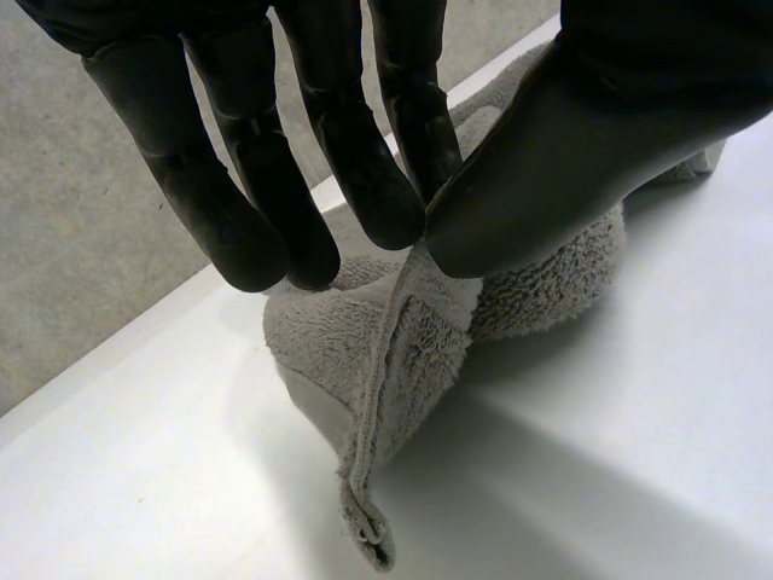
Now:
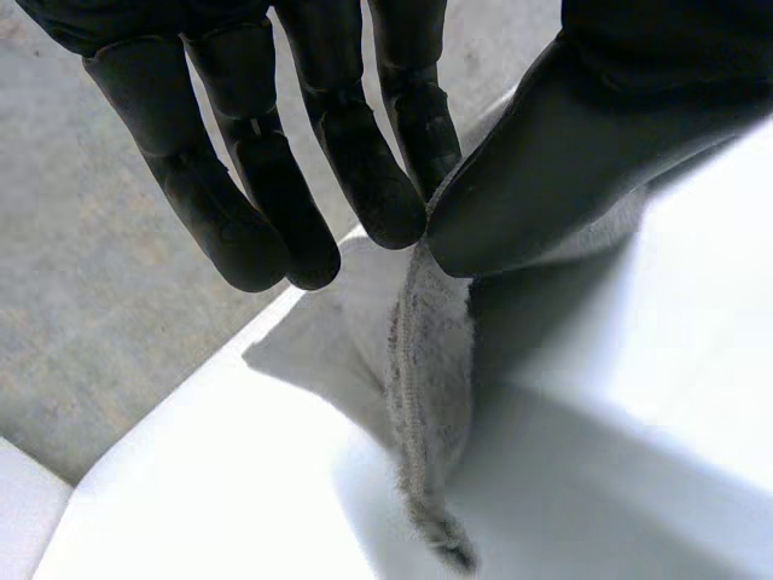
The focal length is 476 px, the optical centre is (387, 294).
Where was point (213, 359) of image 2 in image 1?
[124, 329]
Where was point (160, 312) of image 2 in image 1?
[73, 280]
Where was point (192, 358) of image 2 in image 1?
[104, 327]
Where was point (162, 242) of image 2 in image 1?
[80, 212]
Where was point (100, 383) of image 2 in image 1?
[4, 346]
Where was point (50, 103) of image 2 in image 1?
out of view
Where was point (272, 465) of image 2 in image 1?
[164, 420]
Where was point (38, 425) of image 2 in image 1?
out of view
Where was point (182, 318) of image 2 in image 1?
[96, 288]
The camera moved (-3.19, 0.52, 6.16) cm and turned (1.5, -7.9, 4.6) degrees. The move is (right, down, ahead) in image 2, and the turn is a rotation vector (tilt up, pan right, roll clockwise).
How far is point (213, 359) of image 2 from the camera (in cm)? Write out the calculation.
Match in image 1: (124, 329)
Lens distortion: small
Without the rotation = (124, 329) rotated by (-1.5, 7.9, -4.6) degrees = (207, 356)
Parallax in x = 207 - 213 = -6 px, too small to triangulate
Depth ≈ 58.9 cm
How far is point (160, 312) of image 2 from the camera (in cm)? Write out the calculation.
Match in image 1: (73, 280)
Lens distortion: small
Without the rotation = (73, 280) rotated by (-1.5, 7.9, -4.6) degrees = (160, 314)
Parallax in y = 314 - 312 = 2 px, too small to triangulate
Depth ≈ 58.8 cm
